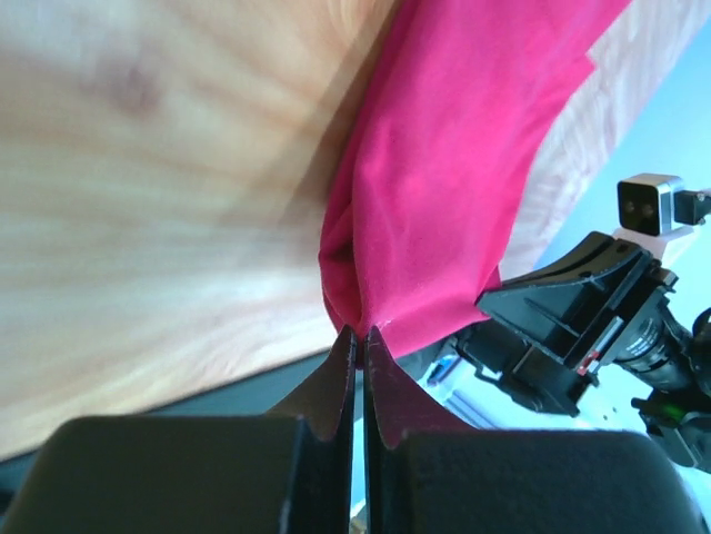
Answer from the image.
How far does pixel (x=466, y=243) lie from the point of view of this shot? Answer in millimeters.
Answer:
Approximately 250 millimeters.
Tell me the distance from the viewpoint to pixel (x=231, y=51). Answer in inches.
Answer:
Roughly 4.2 inches from the viewpoint.
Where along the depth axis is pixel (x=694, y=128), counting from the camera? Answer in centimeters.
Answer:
Roughly 68.0 centimeters.
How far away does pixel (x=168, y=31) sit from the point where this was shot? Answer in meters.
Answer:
It's about 0.093 meters away.
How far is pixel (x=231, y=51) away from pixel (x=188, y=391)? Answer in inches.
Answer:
~5.3 inches
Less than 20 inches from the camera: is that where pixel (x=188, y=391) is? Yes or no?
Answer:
Yes
